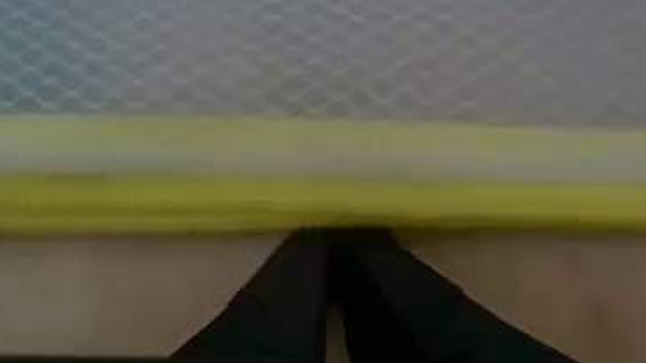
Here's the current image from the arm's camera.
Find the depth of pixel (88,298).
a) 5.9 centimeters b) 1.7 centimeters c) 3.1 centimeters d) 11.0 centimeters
d) 11.0 centimeters
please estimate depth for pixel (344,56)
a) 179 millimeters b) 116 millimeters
b) 116 millimeters
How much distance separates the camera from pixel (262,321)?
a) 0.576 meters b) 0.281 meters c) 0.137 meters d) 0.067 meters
d) 0.067 meters
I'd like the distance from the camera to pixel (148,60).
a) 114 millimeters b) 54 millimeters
a) 114 millimeters
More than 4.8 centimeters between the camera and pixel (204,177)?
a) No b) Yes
b) Yes
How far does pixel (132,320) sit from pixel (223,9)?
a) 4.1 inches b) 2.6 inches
b) 2.6 inches
